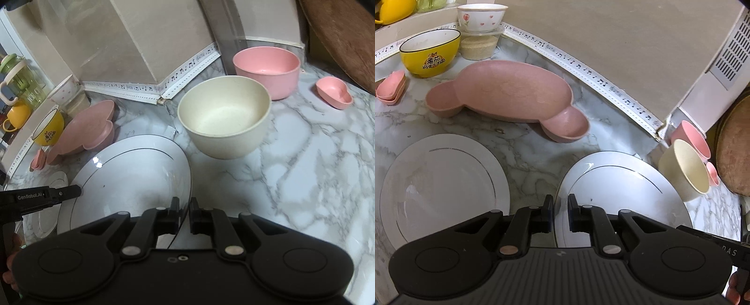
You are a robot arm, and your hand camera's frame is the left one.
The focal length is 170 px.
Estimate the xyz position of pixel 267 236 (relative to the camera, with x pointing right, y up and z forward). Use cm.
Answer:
(3.5, -3.2, 6.2)

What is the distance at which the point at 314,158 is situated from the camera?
0.170 metres

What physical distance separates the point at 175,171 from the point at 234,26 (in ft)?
0.974

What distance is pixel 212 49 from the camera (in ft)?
0.898

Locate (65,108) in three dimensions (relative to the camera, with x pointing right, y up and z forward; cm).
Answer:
(-37.5, 16.2, 44.9)

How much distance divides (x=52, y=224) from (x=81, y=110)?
1.207ft

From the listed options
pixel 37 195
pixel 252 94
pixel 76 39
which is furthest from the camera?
pixel 76 39

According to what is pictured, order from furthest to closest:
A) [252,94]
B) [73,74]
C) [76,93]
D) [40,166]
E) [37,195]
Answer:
[73,74]
[76,93]
[40,166]
[252,94]
[37,195]

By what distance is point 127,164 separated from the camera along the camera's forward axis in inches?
8.86

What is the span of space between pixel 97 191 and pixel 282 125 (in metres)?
0.274

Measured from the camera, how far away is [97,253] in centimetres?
5.0

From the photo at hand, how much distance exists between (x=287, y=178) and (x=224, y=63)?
0.232 meters

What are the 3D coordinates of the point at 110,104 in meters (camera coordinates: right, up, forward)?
(-0.173, 0.129, 0.373)

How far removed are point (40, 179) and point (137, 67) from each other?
432 millimetres

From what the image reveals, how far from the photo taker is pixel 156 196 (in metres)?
0.193

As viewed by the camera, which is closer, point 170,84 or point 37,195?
point 37,195

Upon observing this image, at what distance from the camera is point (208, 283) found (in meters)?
0.042

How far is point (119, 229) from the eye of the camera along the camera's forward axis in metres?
0.073

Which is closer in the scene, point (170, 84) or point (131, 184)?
point (131, 184)

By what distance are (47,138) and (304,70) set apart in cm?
67.3

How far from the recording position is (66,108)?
0.445 m

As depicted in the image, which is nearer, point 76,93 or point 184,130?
point 184,130

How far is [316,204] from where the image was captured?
0.467 ft
